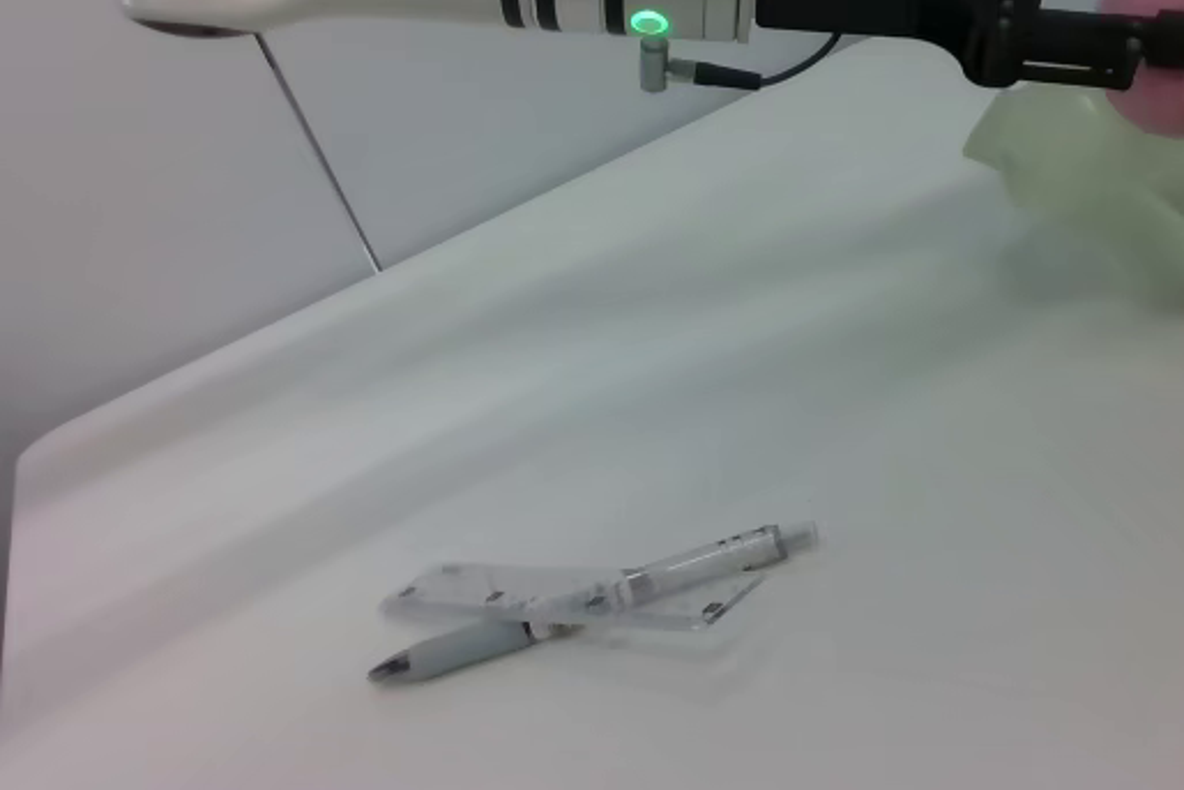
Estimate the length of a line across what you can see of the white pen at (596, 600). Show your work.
Physical size ~ 15.0 cm
Edges: (369, 678), (814, 527)
Size in pixels = sqrt((814 - 369)**2 + (678 - 527)**2) = 470 px
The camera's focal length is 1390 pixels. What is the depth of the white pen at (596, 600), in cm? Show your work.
Distance from the camera = focal length * physical size / size in pixels = 1390 * 15.0 / 470 = 44.4 cm
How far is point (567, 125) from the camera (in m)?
0.902
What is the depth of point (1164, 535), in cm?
39.0
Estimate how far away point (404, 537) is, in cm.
53.6
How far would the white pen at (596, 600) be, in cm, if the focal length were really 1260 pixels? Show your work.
Distance from the camera = focal length * physical size / size in pixels = 1260 * 15.0 / 470 = 40.2 cm
